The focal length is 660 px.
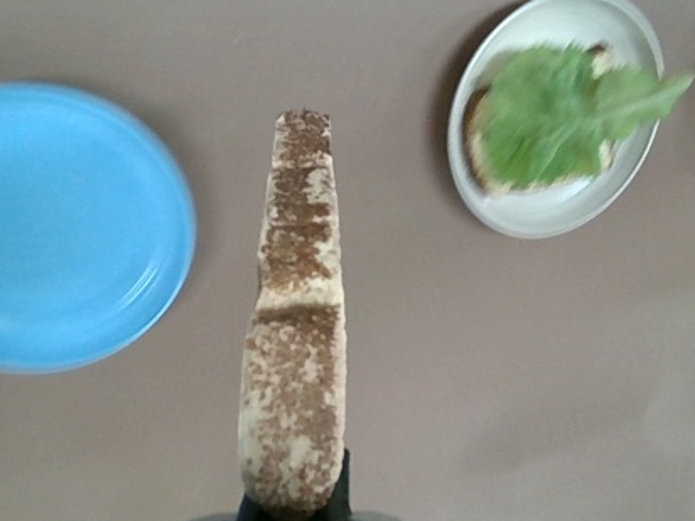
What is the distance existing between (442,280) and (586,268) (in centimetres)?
15.4

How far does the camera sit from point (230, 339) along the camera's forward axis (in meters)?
0.53

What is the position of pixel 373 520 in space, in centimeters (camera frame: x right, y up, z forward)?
(2.7, -26.3, 66.8)

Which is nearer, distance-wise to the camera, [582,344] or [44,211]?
[44,211]

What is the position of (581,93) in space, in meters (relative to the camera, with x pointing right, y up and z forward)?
(0.183, 0.131, 0.508)

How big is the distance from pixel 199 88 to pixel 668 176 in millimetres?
441

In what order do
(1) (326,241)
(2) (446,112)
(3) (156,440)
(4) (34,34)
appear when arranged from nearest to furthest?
1. (1) (326,241)
2. (4) (34,34)
3. (2) (446,112)
4. (3) (156,440)

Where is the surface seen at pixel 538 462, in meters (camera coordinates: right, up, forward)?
(0.210, -0.221, 0.721)

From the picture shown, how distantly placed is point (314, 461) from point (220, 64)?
0.37 m

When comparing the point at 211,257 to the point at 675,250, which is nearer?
the point at 211,257

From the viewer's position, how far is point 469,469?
689 mm

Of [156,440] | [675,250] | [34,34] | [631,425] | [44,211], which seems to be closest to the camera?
[34,34]

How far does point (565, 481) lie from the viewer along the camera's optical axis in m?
0.75

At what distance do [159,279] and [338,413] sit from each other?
37.6 cm

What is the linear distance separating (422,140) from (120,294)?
0.26 metres

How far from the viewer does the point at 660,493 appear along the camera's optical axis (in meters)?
0.82

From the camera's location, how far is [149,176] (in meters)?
0.44

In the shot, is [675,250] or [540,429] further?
[540,429]

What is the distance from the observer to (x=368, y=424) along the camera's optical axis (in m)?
0.62

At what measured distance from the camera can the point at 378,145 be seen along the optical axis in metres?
0.50

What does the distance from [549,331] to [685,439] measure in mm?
297

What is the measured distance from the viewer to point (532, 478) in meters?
0.73

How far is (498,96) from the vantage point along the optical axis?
1.640 ft
